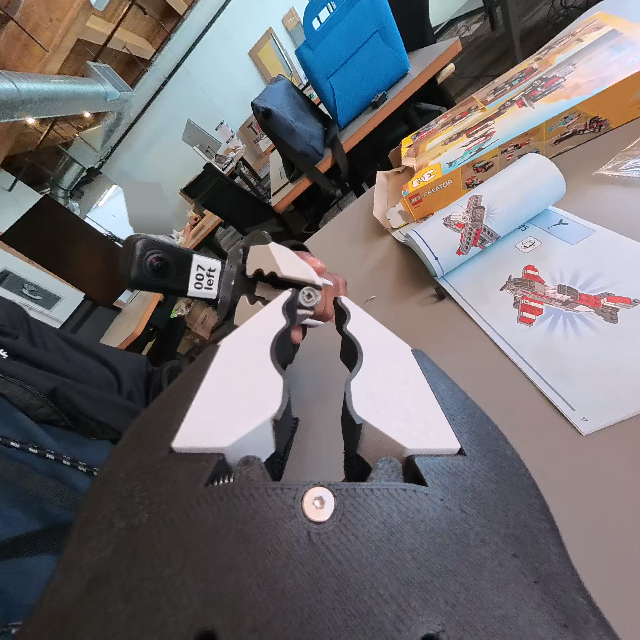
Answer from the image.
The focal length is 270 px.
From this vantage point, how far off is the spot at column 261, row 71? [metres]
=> It's 4.91 m away.
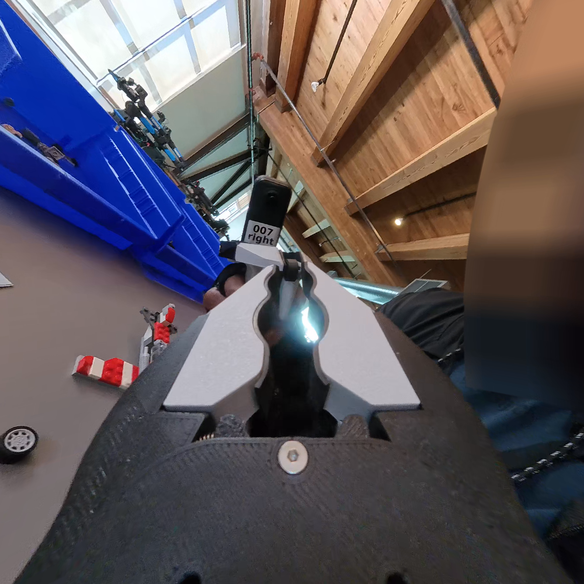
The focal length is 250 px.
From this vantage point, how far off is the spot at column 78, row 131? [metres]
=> It's 0.43 m away.
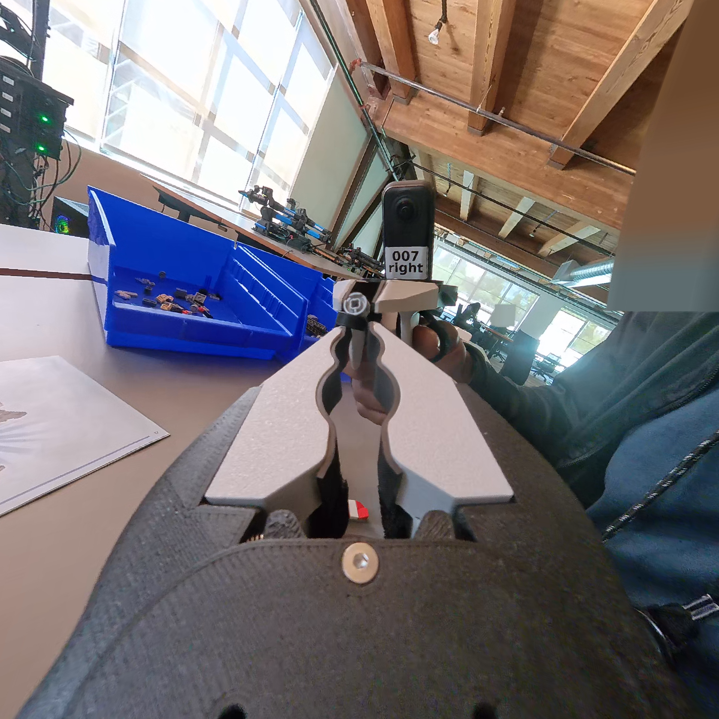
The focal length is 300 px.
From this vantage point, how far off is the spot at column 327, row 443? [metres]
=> It's 0.08 m away.
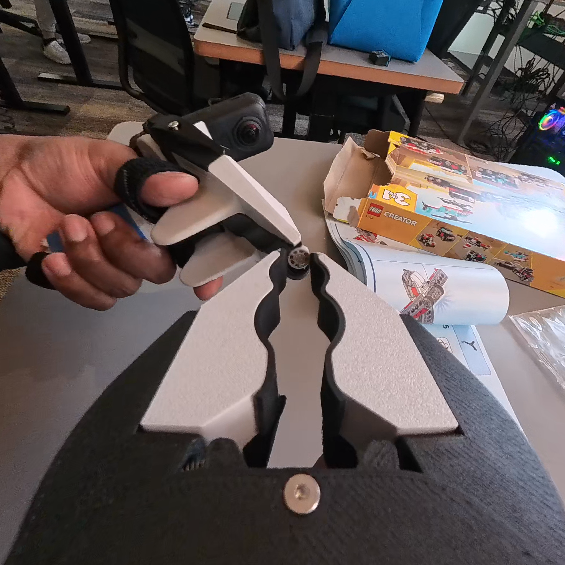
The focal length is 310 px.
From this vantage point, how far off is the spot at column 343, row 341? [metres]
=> It's 0.08 m away.
